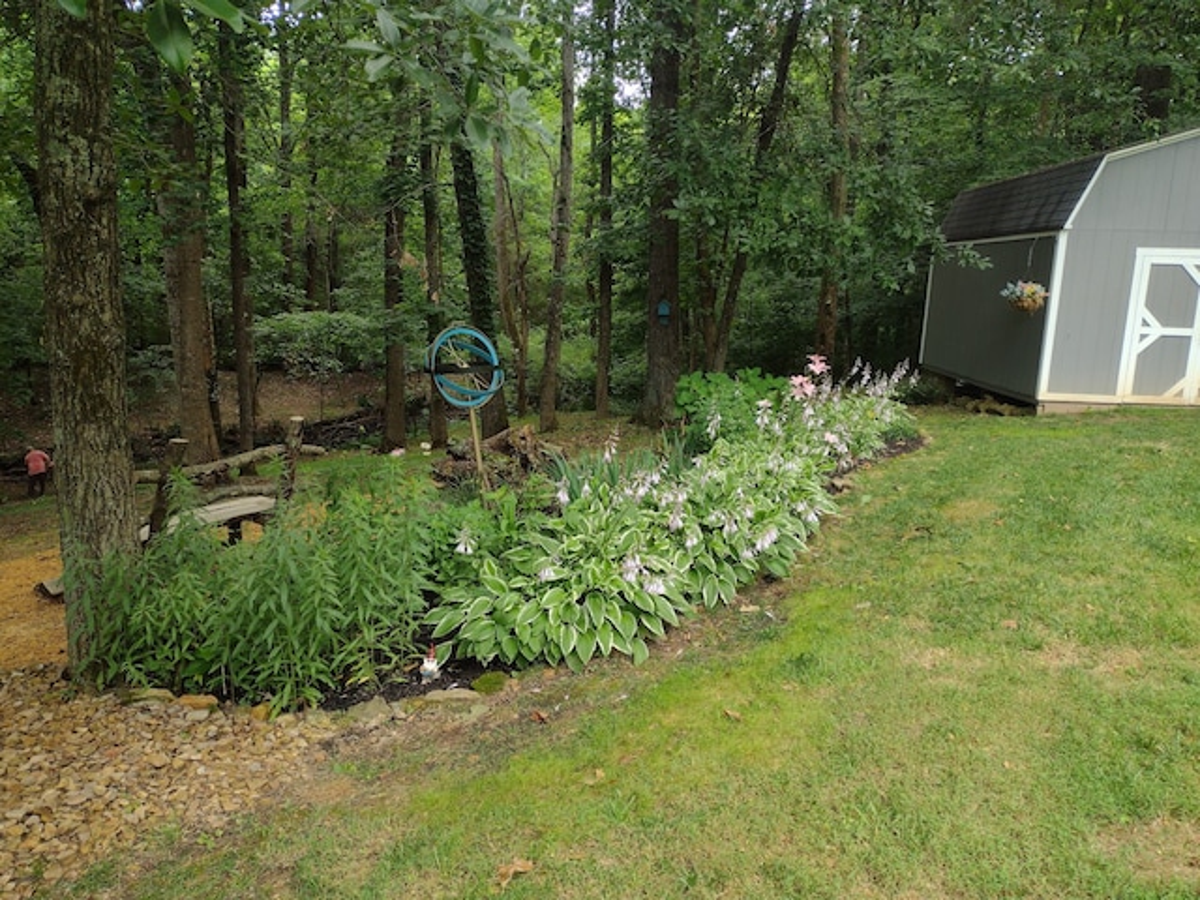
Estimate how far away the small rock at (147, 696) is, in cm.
343.6
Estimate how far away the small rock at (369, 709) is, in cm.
351.0
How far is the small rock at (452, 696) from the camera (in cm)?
363.5
